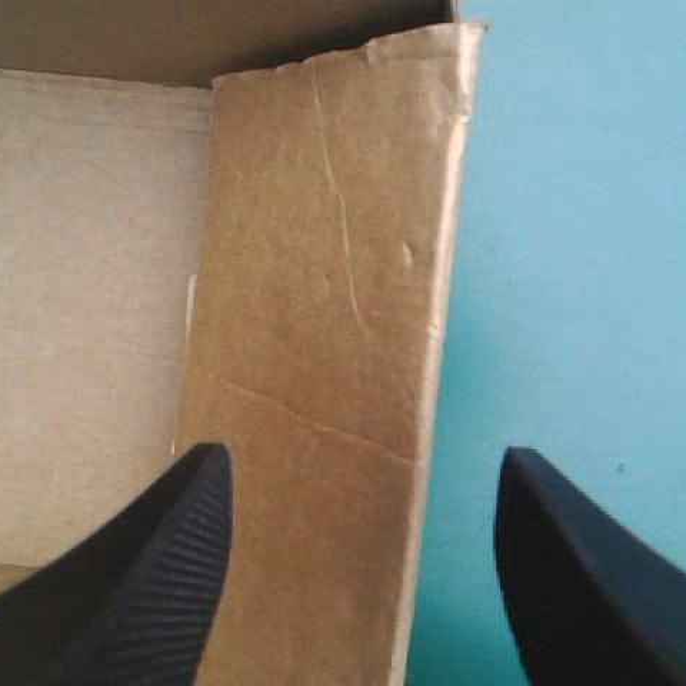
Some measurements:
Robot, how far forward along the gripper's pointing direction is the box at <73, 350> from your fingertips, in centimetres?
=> 11.9 centimetres
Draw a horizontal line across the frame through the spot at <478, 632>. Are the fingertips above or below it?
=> above
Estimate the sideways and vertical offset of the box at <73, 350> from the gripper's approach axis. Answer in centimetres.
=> 9.8 centimetres left, then 2.6 centimetres down
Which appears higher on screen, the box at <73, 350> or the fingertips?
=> the box at <73, 350>
